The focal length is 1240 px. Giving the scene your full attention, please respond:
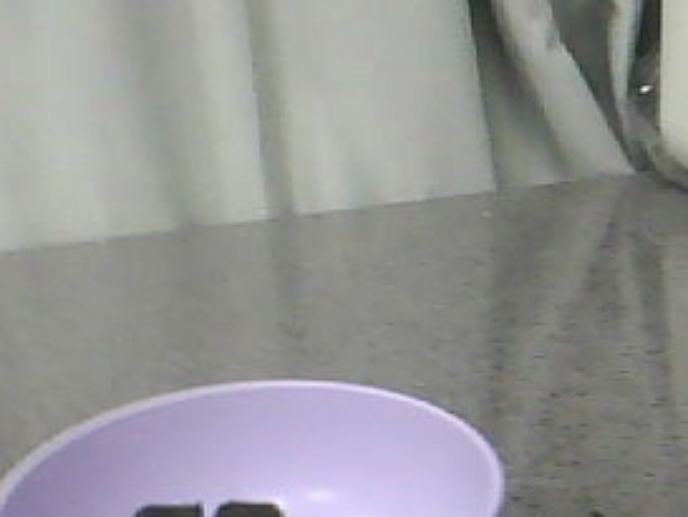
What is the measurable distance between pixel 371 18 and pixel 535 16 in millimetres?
101

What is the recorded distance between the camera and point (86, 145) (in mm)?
795

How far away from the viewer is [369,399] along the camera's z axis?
1.228ft

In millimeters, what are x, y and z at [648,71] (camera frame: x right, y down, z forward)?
(191, -118, 827)

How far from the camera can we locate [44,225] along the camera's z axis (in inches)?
31.67

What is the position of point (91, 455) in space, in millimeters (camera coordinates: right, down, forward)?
(-74, 58, 364)

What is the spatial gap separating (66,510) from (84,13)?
1.591 ft

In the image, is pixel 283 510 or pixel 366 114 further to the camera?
pixel 366 114

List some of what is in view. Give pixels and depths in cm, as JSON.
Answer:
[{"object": "bowl", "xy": [328, 450], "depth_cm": 37.8}]

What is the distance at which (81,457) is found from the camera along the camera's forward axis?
0.36m

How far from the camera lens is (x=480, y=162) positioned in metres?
0.83

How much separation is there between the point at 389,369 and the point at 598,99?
14.27 inches

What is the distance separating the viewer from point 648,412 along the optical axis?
0.49 meters

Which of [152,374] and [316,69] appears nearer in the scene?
[152,374]

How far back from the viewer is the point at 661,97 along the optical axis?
0.77 m

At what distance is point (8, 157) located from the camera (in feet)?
2.60

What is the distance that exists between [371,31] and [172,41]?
0.411 ft

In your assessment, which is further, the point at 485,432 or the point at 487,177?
the point at 487,177
